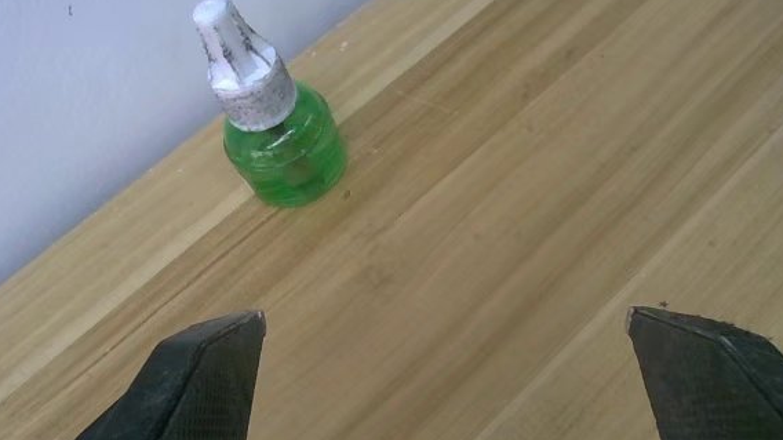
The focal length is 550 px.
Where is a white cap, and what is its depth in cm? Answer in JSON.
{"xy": [254, 86], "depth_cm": 19.1}
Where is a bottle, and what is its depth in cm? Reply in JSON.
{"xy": [284, 145], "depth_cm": 21.1}
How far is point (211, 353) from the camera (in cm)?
7.8
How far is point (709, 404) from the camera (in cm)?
7.6
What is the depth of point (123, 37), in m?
0.23
